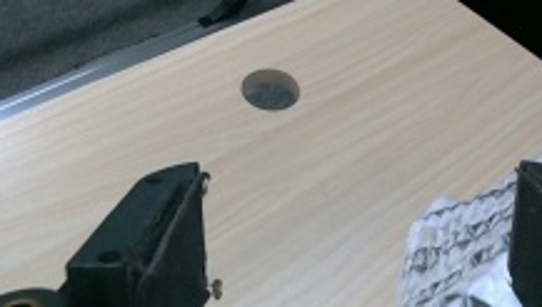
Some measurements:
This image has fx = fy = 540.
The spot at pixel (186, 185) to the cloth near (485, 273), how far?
~98 millimetres
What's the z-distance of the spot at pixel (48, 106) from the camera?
~429 millimetres
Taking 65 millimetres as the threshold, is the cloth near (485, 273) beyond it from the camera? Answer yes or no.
yes
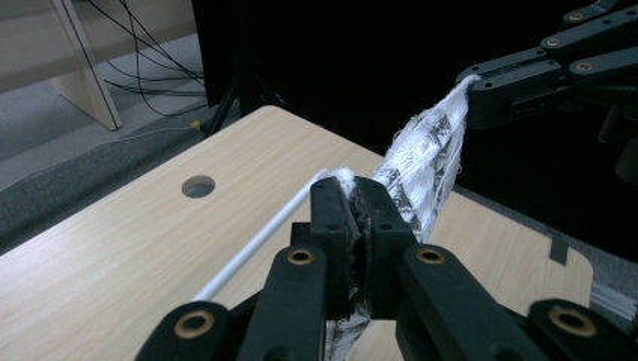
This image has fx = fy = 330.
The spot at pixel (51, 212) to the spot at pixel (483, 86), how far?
~1501 millimetres
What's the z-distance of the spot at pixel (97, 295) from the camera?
~364 millimetres
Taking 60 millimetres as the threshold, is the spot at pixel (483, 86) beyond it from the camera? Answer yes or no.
yes
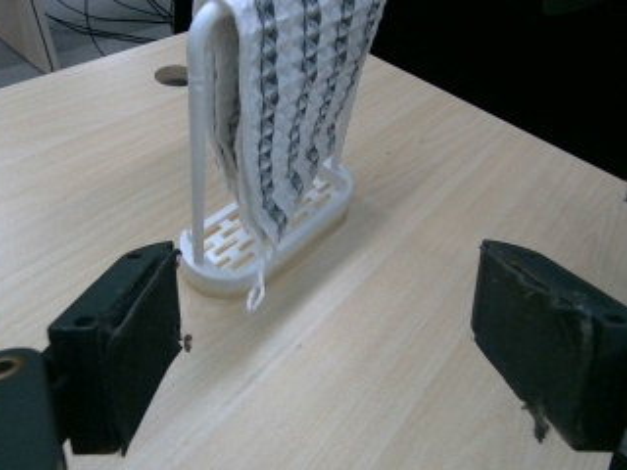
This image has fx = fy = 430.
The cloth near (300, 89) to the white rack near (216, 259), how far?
~140 millimetres
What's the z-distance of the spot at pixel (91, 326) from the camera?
~63 millimetres
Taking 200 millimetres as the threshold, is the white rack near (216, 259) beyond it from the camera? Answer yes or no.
yes
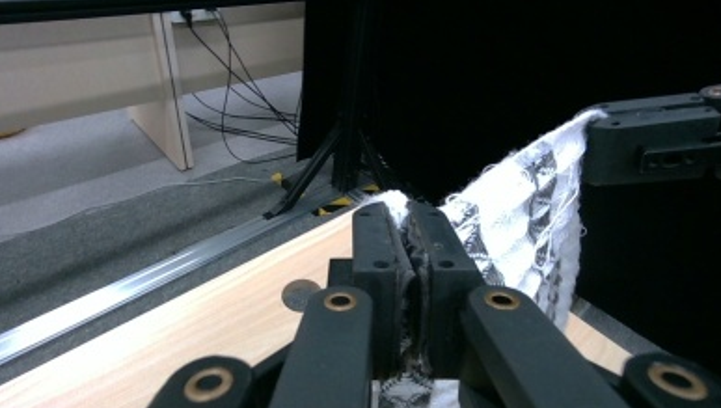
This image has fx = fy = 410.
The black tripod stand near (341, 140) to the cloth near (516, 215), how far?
~1373 millimetres
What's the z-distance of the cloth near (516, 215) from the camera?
~141 millimetres
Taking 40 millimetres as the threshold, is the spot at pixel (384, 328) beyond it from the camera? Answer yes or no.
yes
